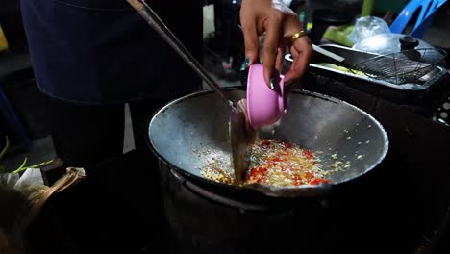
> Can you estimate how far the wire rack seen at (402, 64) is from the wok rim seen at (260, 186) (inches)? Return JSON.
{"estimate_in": 20.8}
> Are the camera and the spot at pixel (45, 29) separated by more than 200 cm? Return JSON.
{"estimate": false}
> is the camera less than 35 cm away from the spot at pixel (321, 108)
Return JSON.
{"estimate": false}
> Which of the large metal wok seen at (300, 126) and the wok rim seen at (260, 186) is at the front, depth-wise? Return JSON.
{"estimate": "wok rim"}
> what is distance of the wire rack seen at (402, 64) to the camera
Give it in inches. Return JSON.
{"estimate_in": 39.5}
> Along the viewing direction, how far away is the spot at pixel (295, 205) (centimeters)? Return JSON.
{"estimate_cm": 68.0}
